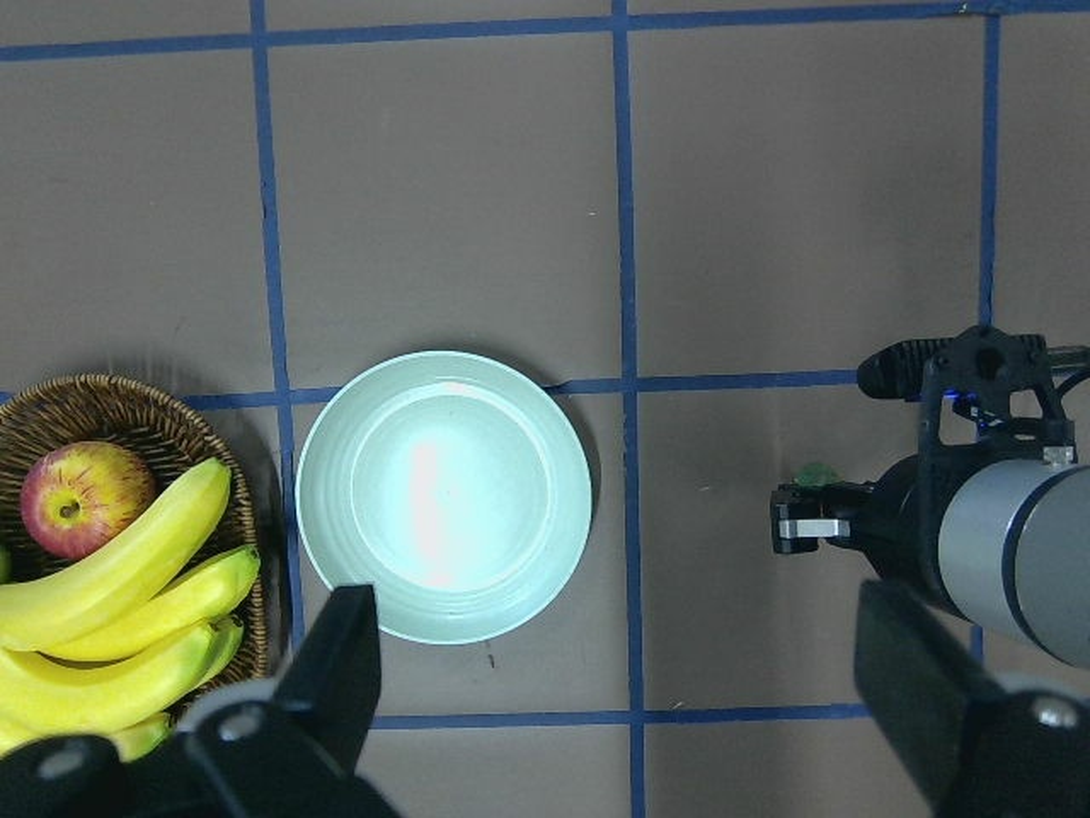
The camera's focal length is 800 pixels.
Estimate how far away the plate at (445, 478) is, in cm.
53.2
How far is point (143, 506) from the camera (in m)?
0.505
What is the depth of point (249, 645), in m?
0.529
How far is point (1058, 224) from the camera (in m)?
0.527
